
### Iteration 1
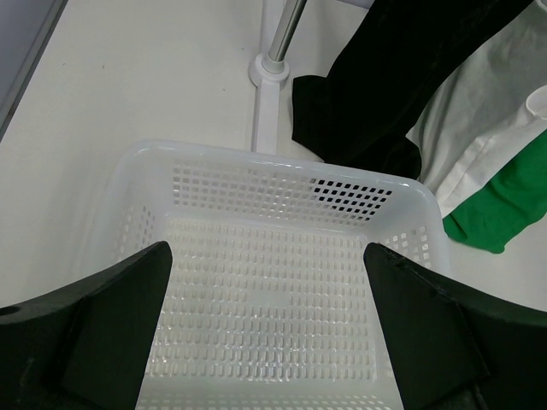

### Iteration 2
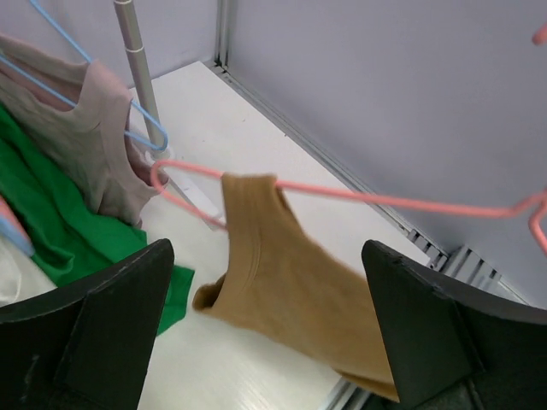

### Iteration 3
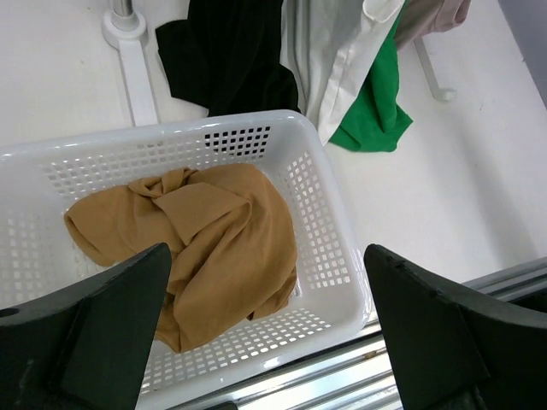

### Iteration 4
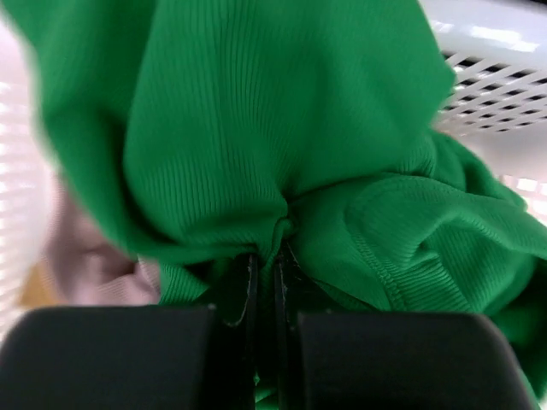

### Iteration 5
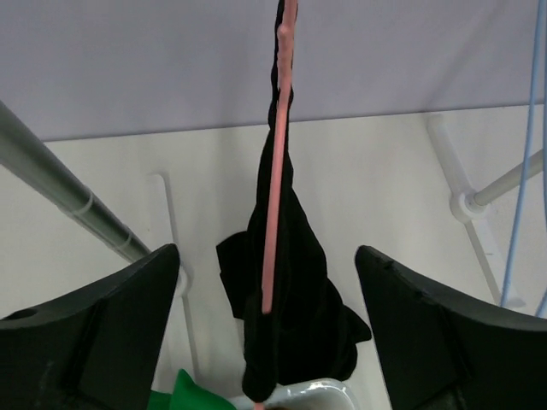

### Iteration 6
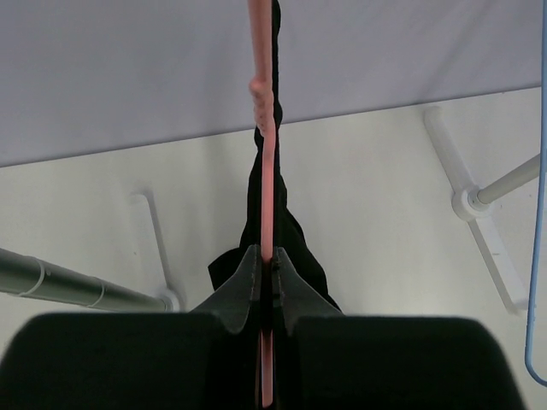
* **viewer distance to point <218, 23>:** 380 millimeters
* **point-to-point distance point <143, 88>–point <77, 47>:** 94 millimeters
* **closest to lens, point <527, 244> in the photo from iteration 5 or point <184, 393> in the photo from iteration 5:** point <184, 393> in the photo from iteration 5
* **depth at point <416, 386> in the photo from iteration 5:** 90 millimeters
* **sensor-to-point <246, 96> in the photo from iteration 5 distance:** 562 millimeters
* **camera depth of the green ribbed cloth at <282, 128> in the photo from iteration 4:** 89 millimeters
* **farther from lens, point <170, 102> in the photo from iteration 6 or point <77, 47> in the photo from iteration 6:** point <170, 102> in the photo from iteration 6
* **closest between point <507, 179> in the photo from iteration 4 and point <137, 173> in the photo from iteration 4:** point <137, 173> in the photo from iteration 4
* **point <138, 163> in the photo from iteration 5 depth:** 595 millimeters
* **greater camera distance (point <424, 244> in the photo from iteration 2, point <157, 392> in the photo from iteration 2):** point <424, 244> in the photo from iteration 2
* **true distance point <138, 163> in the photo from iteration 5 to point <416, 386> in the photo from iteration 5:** 593 millimeters
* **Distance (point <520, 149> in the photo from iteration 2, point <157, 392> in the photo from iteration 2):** 641 millimeters
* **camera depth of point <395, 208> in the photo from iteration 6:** 563 millimeters
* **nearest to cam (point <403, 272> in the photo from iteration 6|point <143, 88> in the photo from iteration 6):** point <143, 88> in the photo from iteration 6
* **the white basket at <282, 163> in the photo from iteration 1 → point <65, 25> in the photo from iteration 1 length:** 398 millimeters
